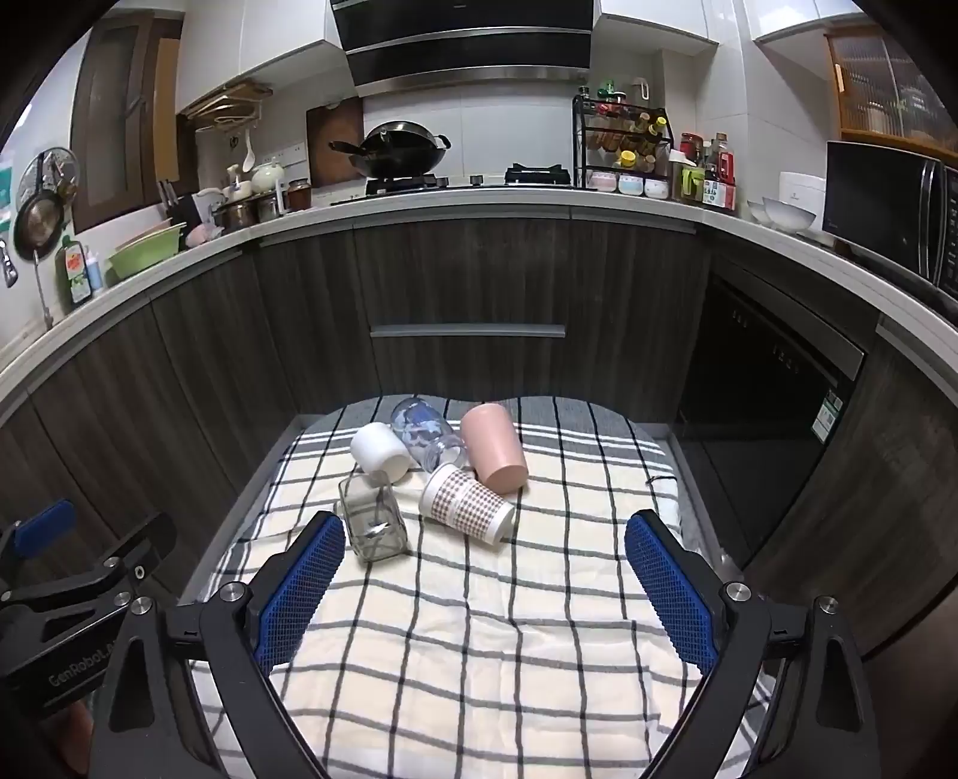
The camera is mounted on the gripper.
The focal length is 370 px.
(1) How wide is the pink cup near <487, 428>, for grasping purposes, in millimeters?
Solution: about 67 millimeters
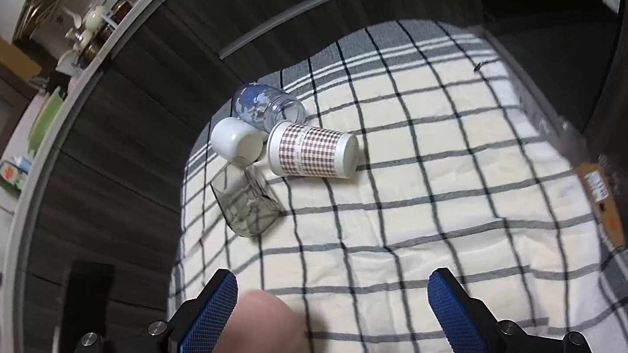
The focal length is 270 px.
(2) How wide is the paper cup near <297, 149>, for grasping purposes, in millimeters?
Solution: about 58 millimeters
